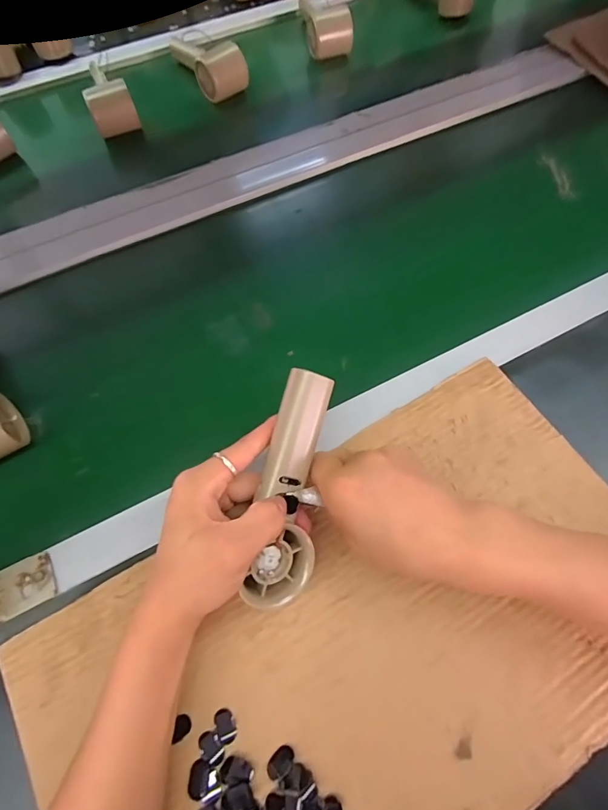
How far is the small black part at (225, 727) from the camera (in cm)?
29.2
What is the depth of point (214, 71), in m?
0.595
